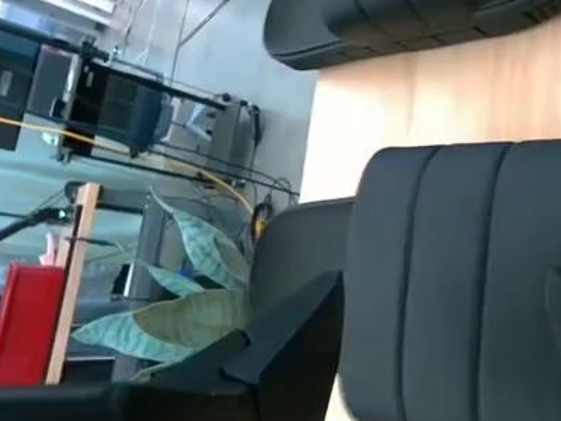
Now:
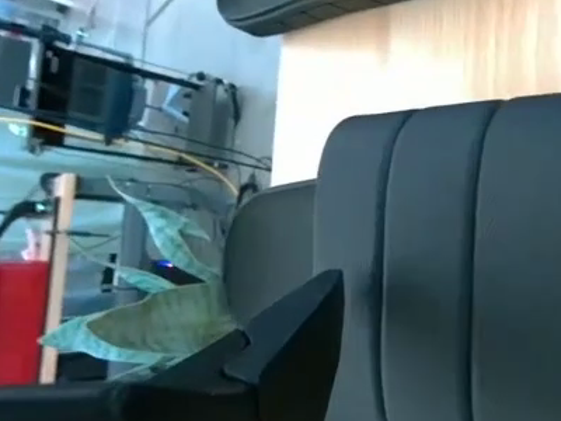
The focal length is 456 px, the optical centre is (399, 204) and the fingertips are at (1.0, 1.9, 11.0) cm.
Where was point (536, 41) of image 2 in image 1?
[543, 94]
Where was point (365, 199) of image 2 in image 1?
[396, 218]
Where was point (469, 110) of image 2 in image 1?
[486, 148]
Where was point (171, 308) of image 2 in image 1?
[201, 309]
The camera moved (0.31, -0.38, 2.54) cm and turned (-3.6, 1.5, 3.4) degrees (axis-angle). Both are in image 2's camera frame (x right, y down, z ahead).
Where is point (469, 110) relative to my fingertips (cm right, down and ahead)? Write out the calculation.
Match in image 1: (486, 148)
Lens distortion: small
Without the rotation = (486, 148) rotated by (3.6, -1.5, -3.4) degrees = (470, 114)
Parallax in y = 114 - 110 = 4 px, too small to triangulate
Depth by eye ≈ 10.6 cm
Right of the camera = (x - centre x) · depth / focal length = (469 - 399) · 10.6 / 456 = 1.6 cm
Down from the camera = (y - centre y) · depth / focal length = (110 - 204) · 10.6 / 456 = -2.2 cm
Offset = (right, down, depth) - fingertips = (1.6, -2.2, 10.6) - (1.0, 1.9, 11.0) = (0.6, -4.1, -0.4) cm
Between the fingers? no
